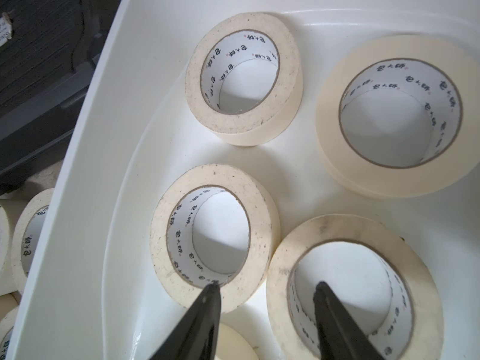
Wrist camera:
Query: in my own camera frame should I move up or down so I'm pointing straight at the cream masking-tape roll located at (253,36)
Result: up
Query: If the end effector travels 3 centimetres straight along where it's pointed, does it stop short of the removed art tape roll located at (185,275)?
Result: Yep
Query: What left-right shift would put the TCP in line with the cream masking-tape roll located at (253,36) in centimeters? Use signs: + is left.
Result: 1.4
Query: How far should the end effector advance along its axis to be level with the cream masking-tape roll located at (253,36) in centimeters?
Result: 17.4
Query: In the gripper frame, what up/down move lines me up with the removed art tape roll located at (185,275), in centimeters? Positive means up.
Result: -6.1
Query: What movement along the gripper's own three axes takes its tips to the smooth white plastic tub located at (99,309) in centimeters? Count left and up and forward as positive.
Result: [15.5, -9.7, 5.4]
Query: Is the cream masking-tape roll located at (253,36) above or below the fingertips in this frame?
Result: Above
